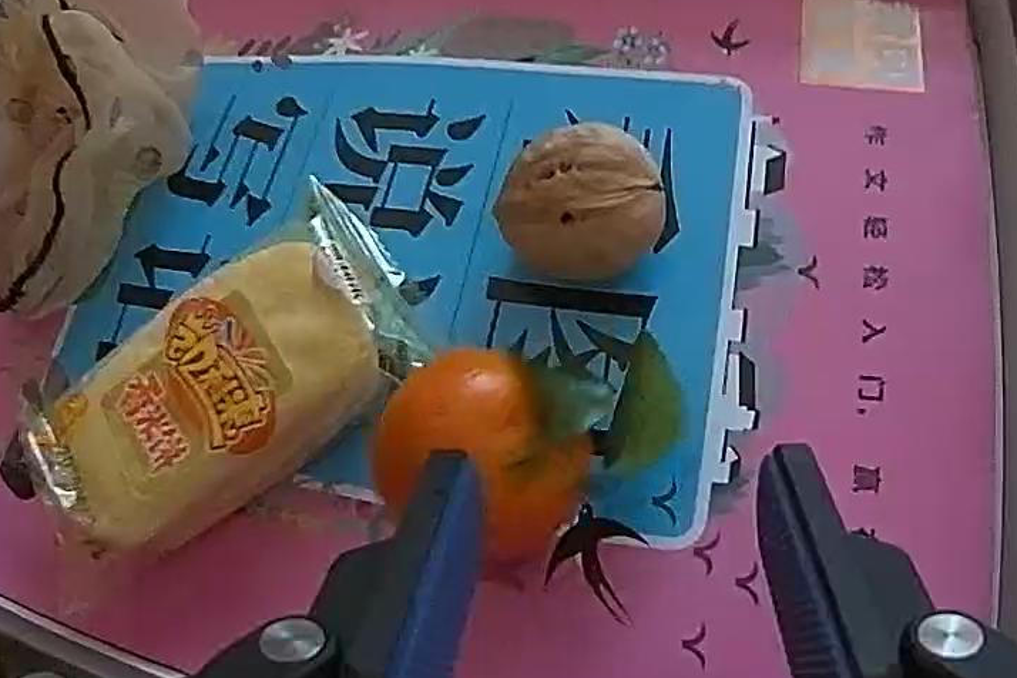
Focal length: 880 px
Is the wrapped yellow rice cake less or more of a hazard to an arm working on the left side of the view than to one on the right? more
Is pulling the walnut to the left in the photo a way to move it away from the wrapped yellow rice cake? no
